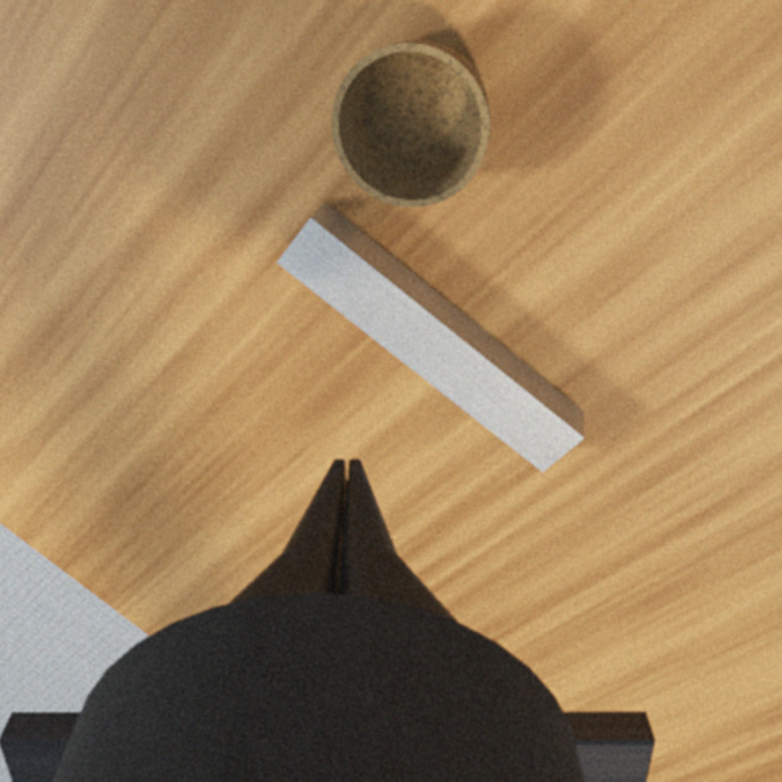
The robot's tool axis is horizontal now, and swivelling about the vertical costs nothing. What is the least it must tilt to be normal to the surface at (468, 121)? 90 deg
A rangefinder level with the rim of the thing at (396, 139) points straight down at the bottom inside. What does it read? 1.8cm
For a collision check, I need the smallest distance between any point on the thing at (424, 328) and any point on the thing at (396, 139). 1.9cm
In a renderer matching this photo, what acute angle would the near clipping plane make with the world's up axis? 57 deg
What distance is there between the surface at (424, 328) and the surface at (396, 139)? 5.3cm
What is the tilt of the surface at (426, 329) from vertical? 90 deg
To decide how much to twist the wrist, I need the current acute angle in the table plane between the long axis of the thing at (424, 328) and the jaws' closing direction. 38 deg
